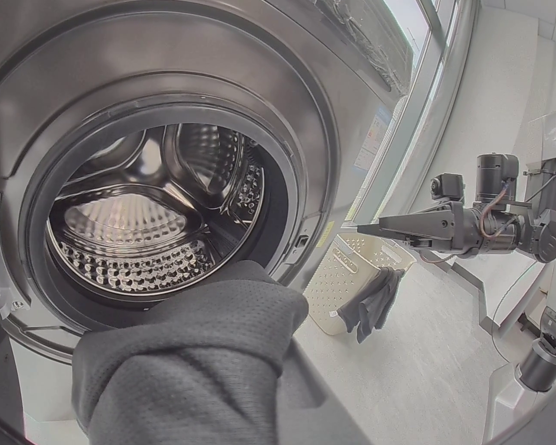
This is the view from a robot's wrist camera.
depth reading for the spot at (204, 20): 12 cm
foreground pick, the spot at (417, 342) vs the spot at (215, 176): The spot at (215, 176)
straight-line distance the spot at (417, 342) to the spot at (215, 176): 117 cm
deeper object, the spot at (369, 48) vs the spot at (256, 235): The spot at (256, 235)
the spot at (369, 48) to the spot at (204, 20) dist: 19 cm
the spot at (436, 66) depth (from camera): 149 cm
